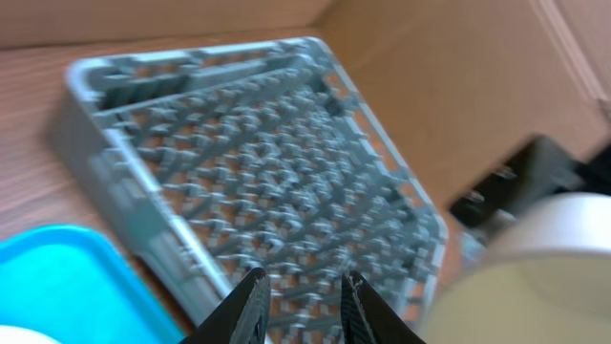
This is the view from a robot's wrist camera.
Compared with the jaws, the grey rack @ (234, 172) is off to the left.
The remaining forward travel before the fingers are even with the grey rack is 0.335 m.
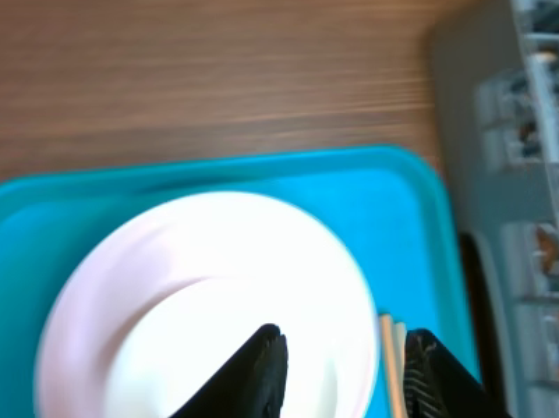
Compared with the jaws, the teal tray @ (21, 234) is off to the left.
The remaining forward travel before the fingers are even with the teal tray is 0.142 m.
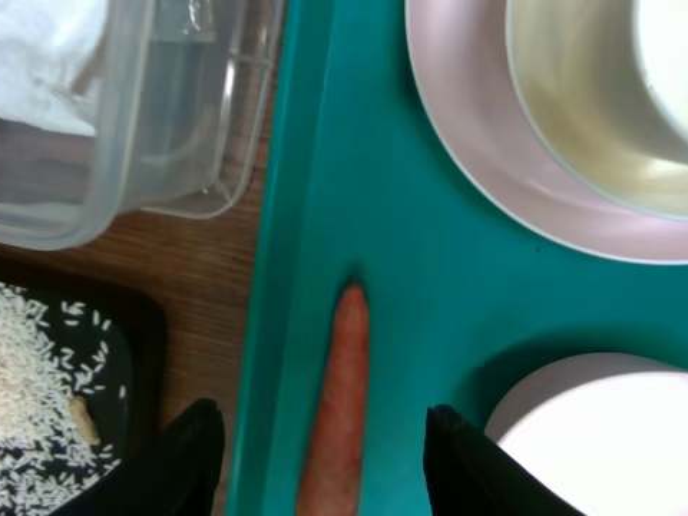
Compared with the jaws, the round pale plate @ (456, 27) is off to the right.
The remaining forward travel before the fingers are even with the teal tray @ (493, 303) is 0.100 m.
